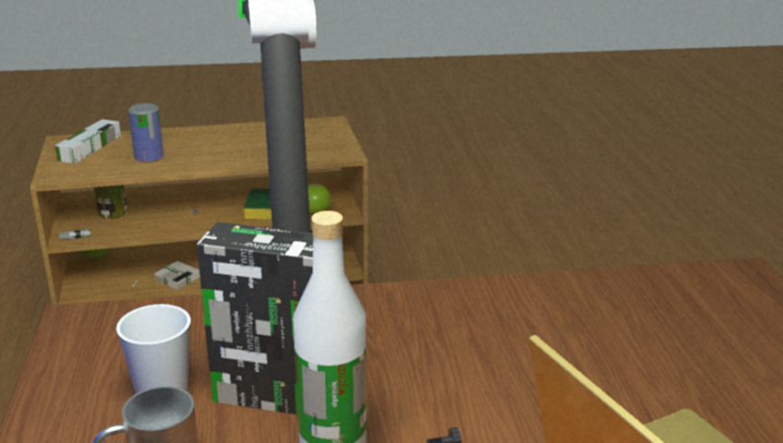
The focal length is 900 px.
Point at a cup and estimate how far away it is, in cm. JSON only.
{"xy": [156, 355], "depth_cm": 103.4}
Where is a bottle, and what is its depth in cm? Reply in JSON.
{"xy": [330, 345], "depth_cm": 91.5}
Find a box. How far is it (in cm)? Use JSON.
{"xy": [253, 312], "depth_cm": 103.3}
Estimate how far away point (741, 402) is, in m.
1.117
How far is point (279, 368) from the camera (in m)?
1.061
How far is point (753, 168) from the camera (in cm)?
401.5
